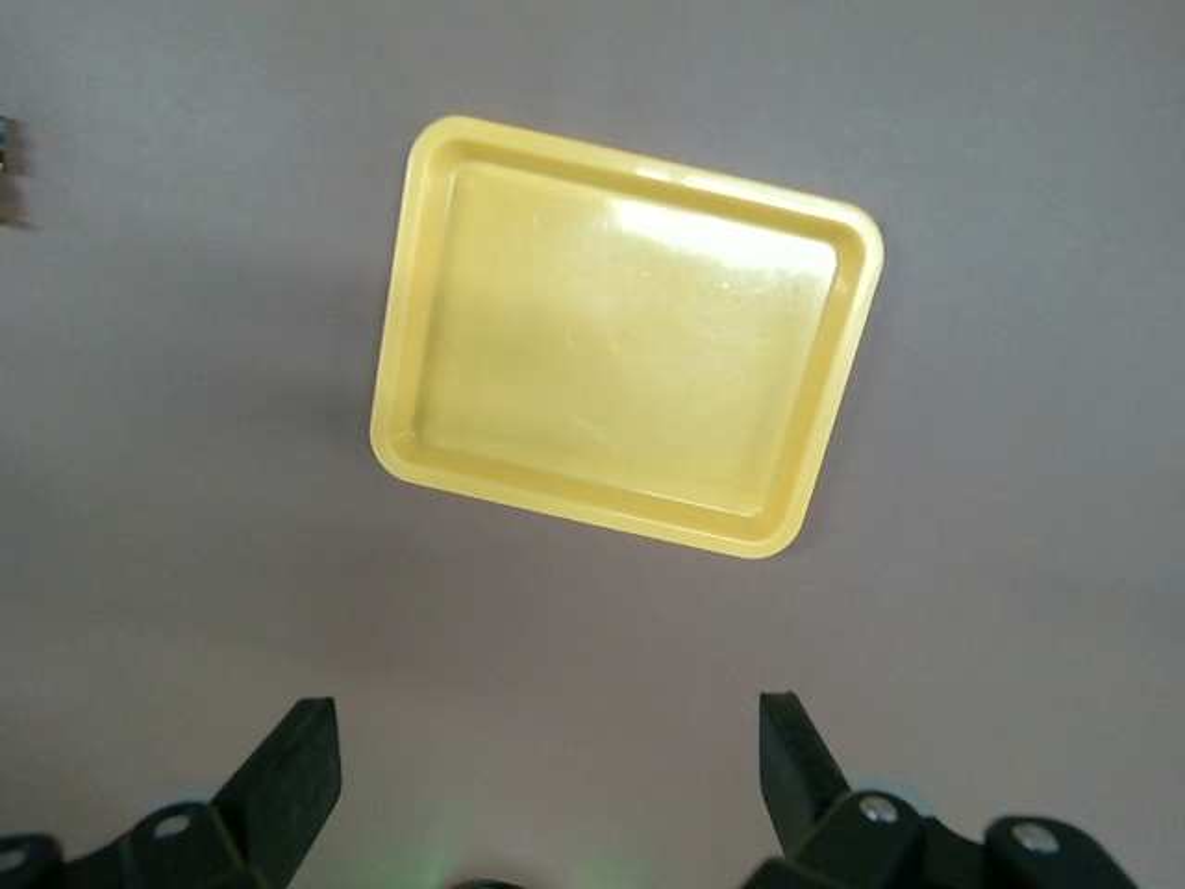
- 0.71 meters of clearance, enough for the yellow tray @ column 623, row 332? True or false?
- True
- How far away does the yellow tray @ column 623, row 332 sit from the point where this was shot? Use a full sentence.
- From where the picture was taken, the yellow tray @ column 623, row 332 is about 53.6 centimeters away.
